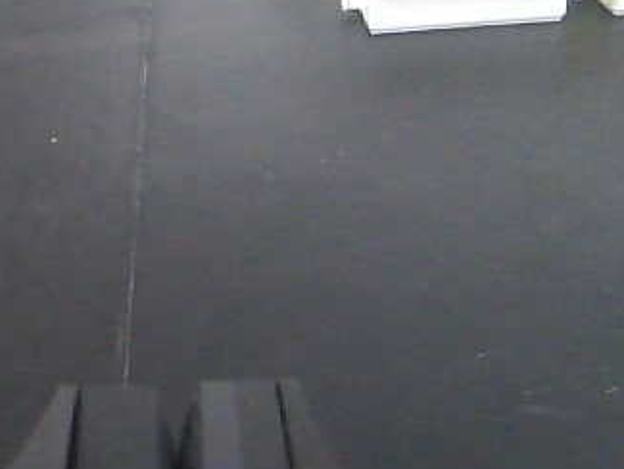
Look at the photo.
Relative to the camera, point (x=47, y=198) sits at a depth of 47cm.
Point (x=496, y=31) has a depth from the camera of 66cm.
Between point (x=116, y=156) and point (x=66, y=364), the more distant from the lens is point (x=116, y=156).
Point (x=373, y=104) sits 56cm from the camera.
From the camera's viewpoint, the farther of point (x=8, y=64) and point (x=571, y=156) is point (x=8, y=64).
Point (x=47, y=198) and point (x=373, y=104) are 20cm apart.
Point (x=8, y=64) lies at a distance from point (x=571, y=156) of about 36cm.
distance from point (x=496, y=31) to point (x=66, y=364) is roughly 41cm
